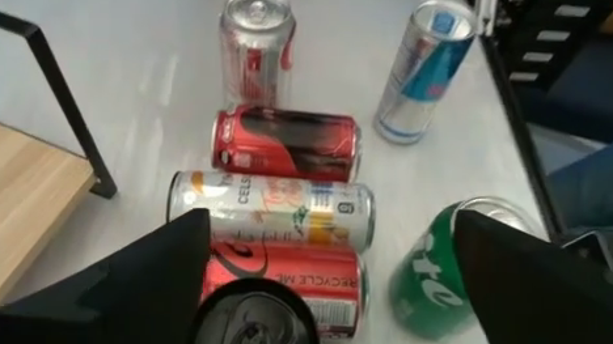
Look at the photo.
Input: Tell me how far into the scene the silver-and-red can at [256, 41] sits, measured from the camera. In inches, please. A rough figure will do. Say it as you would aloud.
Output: Thirteen inches
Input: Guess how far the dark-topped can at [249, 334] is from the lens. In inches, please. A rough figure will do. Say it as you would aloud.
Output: Seven inches
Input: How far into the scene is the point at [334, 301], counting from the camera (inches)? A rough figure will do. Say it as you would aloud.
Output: Eleven inches
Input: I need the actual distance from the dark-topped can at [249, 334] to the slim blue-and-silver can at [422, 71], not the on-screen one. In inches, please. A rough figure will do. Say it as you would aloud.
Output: Ten inches
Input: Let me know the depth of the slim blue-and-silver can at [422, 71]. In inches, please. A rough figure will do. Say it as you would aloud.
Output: Fourteen inches
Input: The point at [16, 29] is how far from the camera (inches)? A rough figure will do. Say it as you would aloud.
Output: Nine inches
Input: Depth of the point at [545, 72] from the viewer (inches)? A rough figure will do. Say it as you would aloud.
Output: Twenty-nine inches
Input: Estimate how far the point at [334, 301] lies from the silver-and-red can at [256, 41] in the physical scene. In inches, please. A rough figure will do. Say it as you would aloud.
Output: Eight inches
